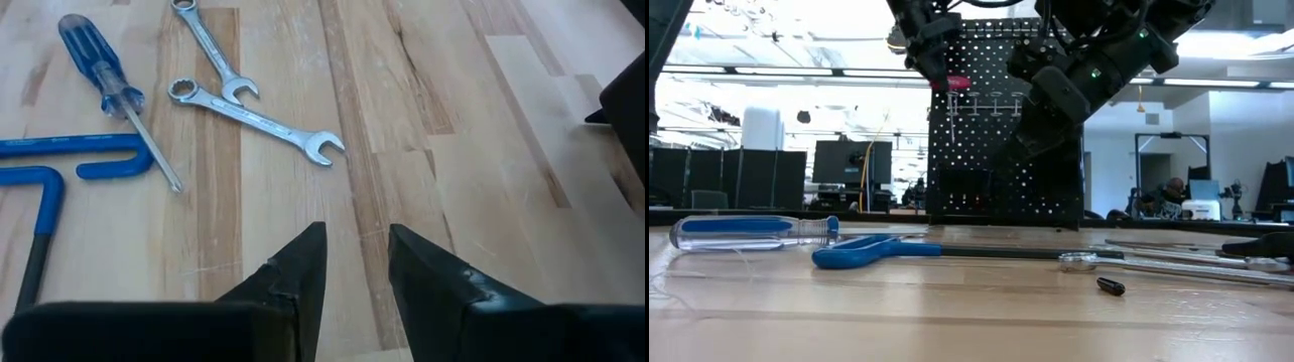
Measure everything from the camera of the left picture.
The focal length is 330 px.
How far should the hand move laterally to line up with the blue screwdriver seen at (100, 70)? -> Left: 16.4cm.
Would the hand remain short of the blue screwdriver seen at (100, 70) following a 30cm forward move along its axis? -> Nope.
